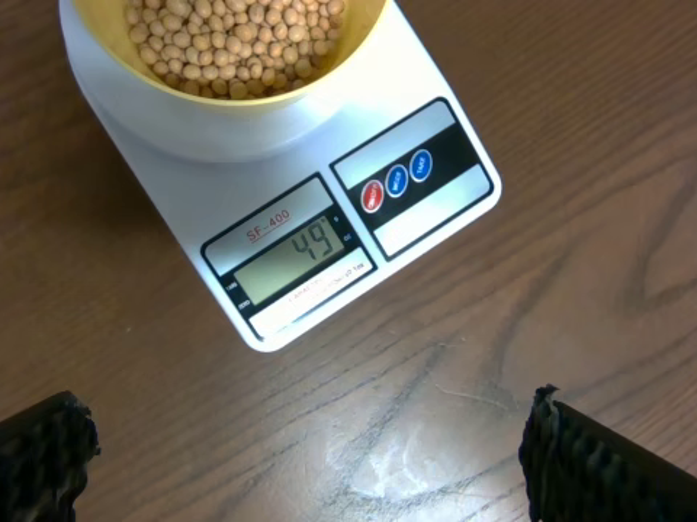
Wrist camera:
The camera sees the point at (369, 50) at a depth of twenty-three centimetres.
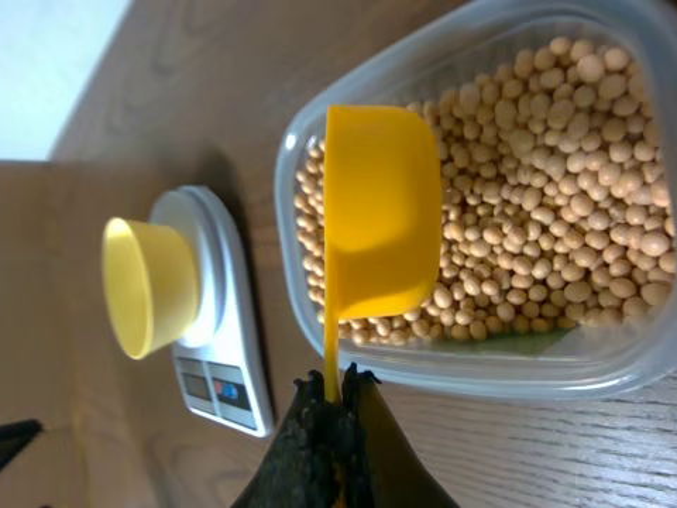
The camera sees the point at (81, 411) at a depth of one hundred centimetres.
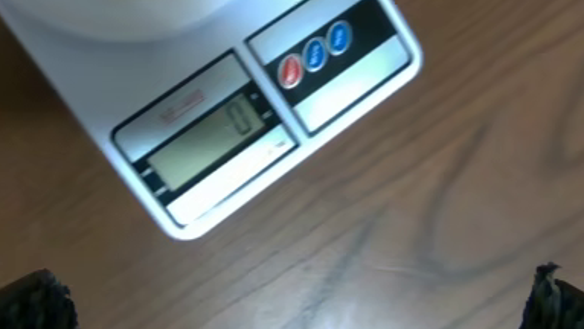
The camera sees the point at (73, 136) at a depth of twenty-three centimetres.
